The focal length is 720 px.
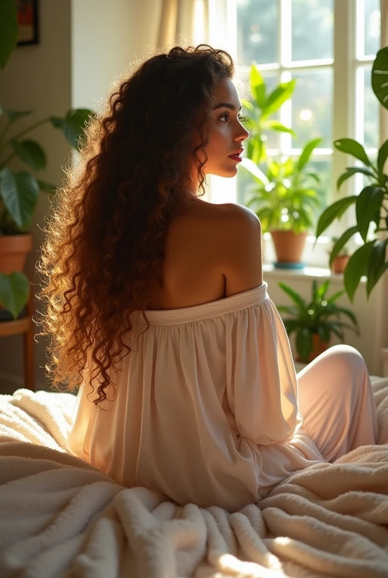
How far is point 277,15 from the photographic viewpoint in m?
3.73

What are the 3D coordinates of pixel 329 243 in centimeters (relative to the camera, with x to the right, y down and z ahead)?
(69, -23, 370)

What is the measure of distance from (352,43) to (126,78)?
2.12 meters

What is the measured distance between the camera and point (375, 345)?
10.7 ft

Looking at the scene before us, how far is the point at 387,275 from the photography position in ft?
10.3

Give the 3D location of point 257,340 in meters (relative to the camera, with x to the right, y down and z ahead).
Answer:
(0.14, 0.11, 1.57)

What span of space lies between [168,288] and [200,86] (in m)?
0.45

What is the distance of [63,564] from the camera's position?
1182mm

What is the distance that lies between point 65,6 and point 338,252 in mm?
1788

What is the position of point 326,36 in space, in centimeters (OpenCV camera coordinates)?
(67, -127, 362)

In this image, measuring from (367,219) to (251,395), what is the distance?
119 centimetres

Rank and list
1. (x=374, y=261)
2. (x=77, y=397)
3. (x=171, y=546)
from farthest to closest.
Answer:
(x=374, y=261) → (x=77, y=397) → (x=171, y=546)

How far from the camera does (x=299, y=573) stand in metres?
1.20

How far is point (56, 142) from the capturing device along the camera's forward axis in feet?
11.8

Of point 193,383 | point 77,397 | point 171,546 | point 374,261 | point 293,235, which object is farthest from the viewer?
point 293,235

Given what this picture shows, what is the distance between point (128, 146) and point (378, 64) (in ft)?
4.42

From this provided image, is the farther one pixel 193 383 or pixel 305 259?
pixel 305 259

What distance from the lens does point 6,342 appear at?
390 cm

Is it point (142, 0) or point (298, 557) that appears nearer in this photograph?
point (298, 557)

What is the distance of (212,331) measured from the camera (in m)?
1.55

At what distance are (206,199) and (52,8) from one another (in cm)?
121

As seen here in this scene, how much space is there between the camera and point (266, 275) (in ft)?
12.2

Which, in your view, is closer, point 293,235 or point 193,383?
point 193,383
